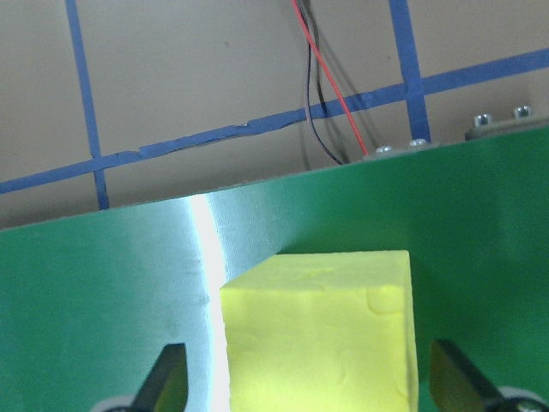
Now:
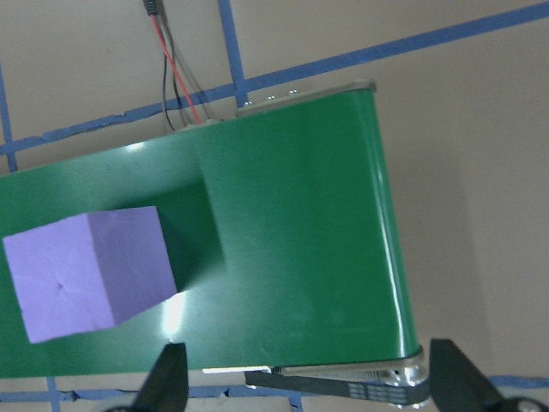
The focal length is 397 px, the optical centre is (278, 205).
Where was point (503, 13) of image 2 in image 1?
out of view
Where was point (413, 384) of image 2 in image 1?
out of view
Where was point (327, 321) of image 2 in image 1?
out of view
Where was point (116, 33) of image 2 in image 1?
[237, 21]
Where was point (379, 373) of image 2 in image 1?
out of view
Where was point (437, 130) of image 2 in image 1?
out of view
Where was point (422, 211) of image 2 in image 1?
out of view
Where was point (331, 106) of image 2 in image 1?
out of view
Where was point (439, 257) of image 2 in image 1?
out of view
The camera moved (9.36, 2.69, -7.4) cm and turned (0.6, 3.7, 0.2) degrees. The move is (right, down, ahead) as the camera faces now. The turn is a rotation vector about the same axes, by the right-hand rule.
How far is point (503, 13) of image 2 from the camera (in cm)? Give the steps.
In image 1: out of view, so can't triangulate
Estimated depth: about 25.8 cm
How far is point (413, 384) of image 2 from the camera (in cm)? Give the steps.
In image 1: out of view, so can't triangulate
Estimated depth: about 21.9 cm
